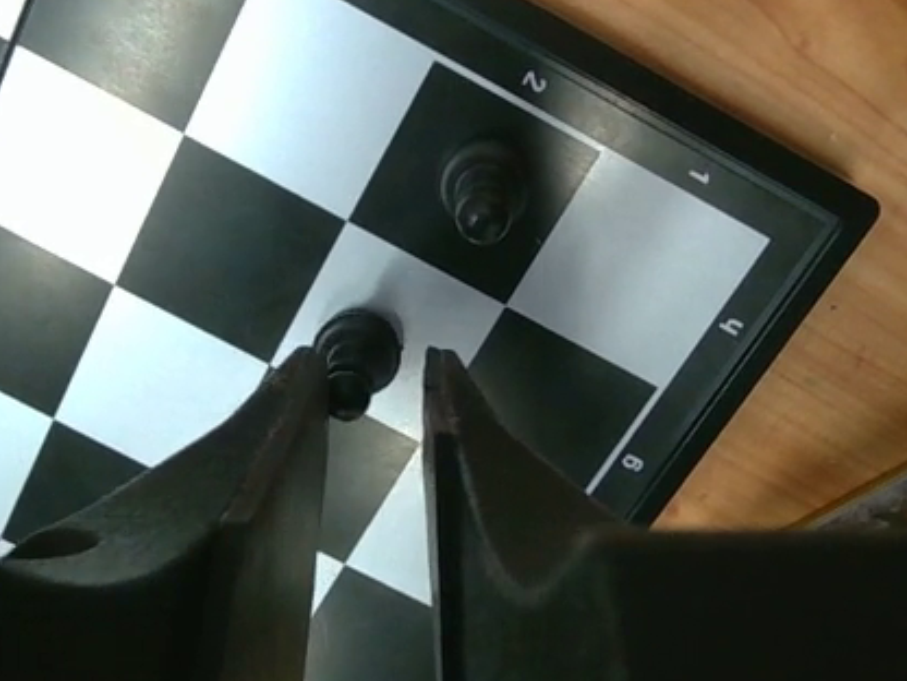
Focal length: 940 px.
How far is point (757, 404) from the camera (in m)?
0.186
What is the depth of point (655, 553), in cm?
3.4
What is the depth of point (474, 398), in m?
0.118
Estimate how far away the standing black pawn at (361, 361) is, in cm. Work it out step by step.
Actual size ≈ 1.7 cm
Edges: (347, 308), (371, 399)
Apparent size = √((371 − 347)² + (399 − 308)²) = 94 px
Distance from the camera = focal length × actual size / apparent size = 940 × 1.7 / 94 = 17.0 cm
